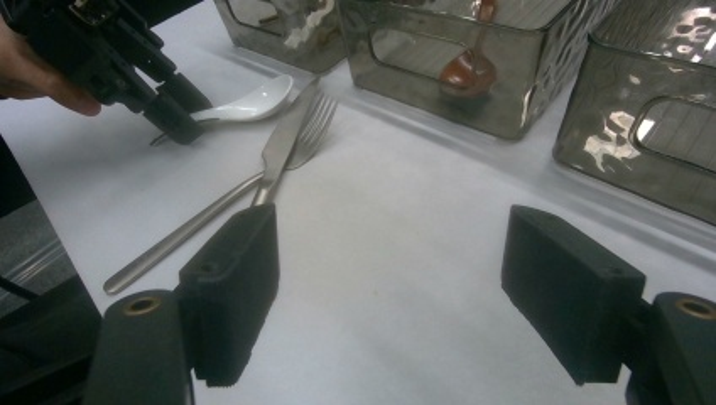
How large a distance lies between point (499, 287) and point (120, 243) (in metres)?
0.238

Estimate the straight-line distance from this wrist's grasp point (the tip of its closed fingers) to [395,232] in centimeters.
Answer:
10.4

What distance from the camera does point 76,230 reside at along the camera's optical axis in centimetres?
26.1

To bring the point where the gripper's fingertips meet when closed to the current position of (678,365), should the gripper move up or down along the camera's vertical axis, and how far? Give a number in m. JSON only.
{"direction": "down", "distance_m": 0.017}

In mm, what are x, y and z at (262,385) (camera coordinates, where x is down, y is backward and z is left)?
(86, -172, 45)

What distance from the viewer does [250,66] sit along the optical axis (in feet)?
1.213

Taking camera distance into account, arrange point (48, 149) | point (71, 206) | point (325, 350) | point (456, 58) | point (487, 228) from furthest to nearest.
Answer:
point (48, 149), point (71, 206), point (456, 58), point (487, 228), point (325, 350)

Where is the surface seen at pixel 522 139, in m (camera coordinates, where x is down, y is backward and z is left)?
(-0.042, -0.243, -0.110)

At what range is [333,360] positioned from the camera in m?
0.174

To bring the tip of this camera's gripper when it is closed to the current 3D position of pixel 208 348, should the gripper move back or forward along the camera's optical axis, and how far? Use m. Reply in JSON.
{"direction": "back", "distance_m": 0.044}

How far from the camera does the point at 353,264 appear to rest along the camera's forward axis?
20.5 centimetres

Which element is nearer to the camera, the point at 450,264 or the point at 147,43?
the point at 450,264

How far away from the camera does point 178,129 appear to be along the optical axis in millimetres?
279

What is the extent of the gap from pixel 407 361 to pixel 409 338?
1.1 centimetres

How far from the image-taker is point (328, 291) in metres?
0.198

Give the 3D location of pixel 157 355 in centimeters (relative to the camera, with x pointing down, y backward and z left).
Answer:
(2.2, -5.4, 2.9)

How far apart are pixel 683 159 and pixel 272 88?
0.900 feet

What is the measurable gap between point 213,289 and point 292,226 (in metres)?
0.165

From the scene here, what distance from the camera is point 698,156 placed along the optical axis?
6.44 inches

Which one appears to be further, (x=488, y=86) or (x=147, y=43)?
(x=147, y=43)

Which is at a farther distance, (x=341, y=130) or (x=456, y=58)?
(x=341, y=130)

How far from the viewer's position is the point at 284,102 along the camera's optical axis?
29.9 cm

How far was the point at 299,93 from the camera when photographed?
323 millimetres

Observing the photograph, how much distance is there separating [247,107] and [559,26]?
0.756 feet

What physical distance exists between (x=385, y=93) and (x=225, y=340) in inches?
9.98

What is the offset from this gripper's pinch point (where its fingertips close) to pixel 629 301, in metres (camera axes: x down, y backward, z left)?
(0.012, 0.046, -0.041)

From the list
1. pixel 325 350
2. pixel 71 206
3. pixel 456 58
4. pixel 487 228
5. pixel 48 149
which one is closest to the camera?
pixel 325 350
